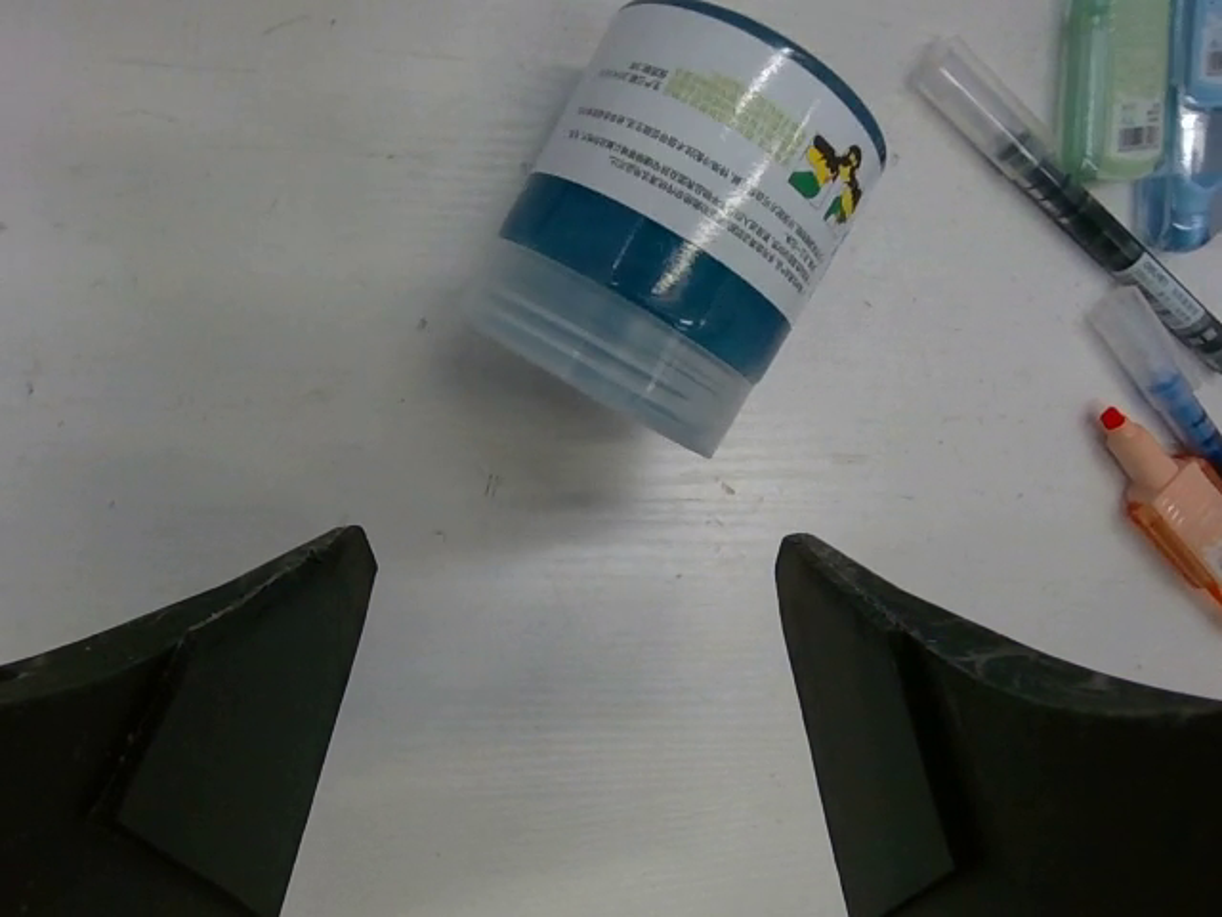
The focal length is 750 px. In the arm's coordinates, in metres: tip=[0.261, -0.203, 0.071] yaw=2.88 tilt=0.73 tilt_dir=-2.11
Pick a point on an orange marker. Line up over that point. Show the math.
Orange marker: pixel (1173, 495)
Spot straight below the gripper: (530, 489)
Error right in the image ≈ 0.196 m
Error up in the image ≈ -0.009 m
Image right, in the arm's axes = (cos(yaw), sin(yaw)) = (cos(2.88), sin(2.88)) = (-0.966, 0.259)
Image up, in the arm's axes = (-sin(yaw), cos(yaw)) = (-0.259, -0.966)
Move = error right × image right + error up × image up = 0.196 × (-0.966, 0.259) + (-0.009) × (-0.259, -0.966) = (-0.187, 0.059) m
Target = tip + move = (0.261, -0.203) + (-0.187, 0.059) = (0.074, -0.144) m
Length of the move = √((-0.187)² + 0.059²) = 0.196 m
Lined up before moving (within 0.02 m)? 0.196 ≥ 0.02, so no
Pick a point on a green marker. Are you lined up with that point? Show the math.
Green marker: pixel (1117, 39)
Spot straight below the gripper: (530, 489)
Error right in the image ≈ 0.151 m
Error up in the image ≈ 0.115 m
Image right, in the arm's axes = (cos(yaw), sin(yaw)) = (cos(2.88), sin(2.88)) = (-0.966, 0.259)
Image up, in the arm's axes = (-sin(yaw), cos(yaw)) = (-0.259, -0.966)
Move = error right × image right + error up × image up = 0.151 × (-0.966, 0.259) + 0.115 × (-0.259, -0.966) = (-0.176, -0.072) m
Target = tip + move = (0.261, -0.203) + (-0.176, -0.072) = (0.085, -0.275) m
Length of the move = √((-0.176)² + (-0.072)²) = 0.190 m
Lined up (within 0.02 m)? 0.190 ≥ 0.02, so no
